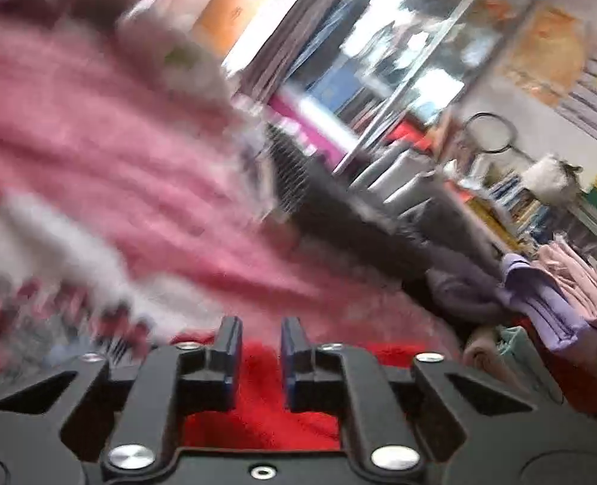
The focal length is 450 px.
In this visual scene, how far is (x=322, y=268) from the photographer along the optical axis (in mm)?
450

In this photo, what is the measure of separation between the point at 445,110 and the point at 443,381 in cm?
186.4

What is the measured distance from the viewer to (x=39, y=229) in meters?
0.221

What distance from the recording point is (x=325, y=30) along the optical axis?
206.2 cm

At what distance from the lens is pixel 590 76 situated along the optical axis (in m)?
1.505

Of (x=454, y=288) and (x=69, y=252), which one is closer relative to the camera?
(x=69, y=252)

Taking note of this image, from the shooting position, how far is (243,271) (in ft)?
1.114

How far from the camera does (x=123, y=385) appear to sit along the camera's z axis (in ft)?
0.292

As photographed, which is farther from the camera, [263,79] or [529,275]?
[263,79]

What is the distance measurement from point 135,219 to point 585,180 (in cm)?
171.9

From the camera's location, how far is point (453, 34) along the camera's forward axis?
1.658 metres

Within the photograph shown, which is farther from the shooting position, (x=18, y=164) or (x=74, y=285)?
(x=18, y=164)

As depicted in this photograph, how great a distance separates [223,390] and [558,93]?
199.9 cm

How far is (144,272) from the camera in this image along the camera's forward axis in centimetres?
26.4

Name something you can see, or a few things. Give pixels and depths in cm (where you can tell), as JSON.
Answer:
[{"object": "red garment", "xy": [262, 413]}, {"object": "pink flowered bed", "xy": [23, 150], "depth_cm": 26.3}]

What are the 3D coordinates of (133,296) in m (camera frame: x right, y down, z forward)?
(-0.094, 0.032, 0.241)

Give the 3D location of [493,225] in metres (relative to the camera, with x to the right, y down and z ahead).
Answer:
(0.599, -0.048, 1.280)

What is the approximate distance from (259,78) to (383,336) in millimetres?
2024
